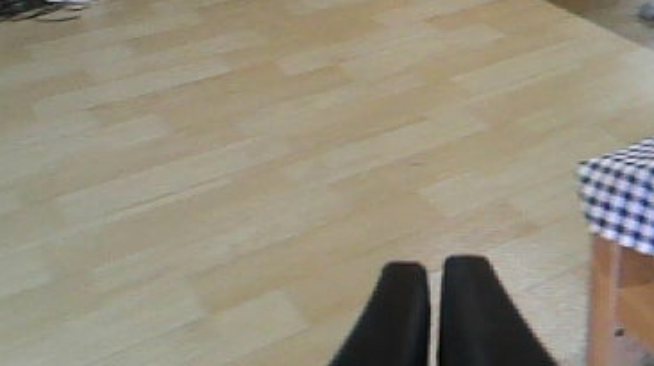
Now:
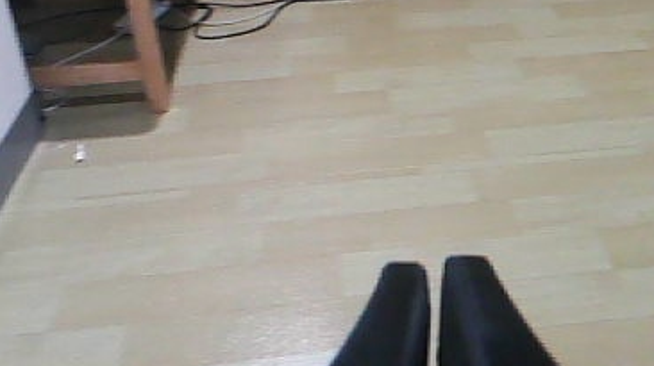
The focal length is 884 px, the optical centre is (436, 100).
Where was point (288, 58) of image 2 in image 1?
out of view
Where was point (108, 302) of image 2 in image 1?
out of view
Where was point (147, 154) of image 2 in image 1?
out of view
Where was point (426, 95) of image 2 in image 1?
out of view
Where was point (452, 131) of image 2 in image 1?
[18, 206]
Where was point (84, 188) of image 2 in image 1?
out of view
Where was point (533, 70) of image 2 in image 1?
[109, 117]
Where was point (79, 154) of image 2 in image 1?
out of view
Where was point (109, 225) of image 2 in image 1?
out of view
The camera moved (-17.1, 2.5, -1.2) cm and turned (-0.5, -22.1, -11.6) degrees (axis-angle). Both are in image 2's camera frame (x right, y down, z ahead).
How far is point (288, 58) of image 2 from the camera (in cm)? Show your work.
Same point in image 1: out of view, so can't triangulate
Depth ≈ 239.1 cm
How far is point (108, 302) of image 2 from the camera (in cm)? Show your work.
Same point in image 1: out of view, so can't triangulate
Depth ≈ 151.9 cm
